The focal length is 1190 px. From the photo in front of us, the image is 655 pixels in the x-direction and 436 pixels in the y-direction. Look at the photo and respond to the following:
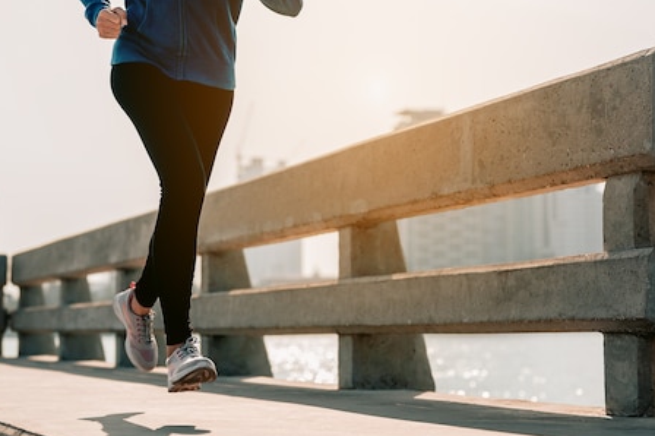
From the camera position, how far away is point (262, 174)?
21.6 ft

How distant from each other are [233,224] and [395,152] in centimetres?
216

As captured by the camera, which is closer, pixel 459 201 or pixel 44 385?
pixel 459 201

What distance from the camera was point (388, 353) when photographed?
565 cm

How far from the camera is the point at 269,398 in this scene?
15.7 feet

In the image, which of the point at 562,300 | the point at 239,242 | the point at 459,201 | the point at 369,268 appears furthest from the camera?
the point at 239,242

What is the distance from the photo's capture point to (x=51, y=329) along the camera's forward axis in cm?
1115

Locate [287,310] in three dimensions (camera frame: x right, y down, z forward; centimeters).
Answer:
(-21, 47, 610)

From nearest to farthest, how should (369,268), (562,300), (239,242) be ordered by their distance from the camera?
1. (562,300)
2. (369,268)
3. (239,242)

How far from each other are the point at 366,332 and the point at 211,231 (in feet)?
7.11

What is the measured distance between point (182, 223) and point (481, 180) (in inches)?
44.0

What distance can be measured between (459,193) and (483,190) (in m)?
0.18

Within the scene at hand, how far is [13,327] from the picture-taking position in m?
12.6

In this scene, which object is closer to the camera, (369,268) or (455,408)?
(455,408)

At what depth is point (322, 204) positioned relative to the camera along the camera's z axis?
5.84 meters

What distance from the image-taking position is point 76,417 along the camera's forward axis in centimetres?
353

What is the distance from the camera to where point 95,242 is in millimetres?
9649

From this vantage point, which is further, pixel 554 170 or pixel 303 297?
pixel 303 297

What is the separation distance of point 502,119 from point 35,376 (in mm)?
3684

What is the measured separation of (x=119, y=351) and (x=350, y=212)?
171 inches

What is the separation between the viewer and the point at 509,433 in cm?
299

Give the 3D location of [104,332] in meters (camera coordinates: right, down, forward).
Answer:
(-1.76, 0.90, 9.42)

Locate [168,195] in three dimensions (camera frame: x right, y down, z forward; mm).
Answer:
(-543, -78, 4075)
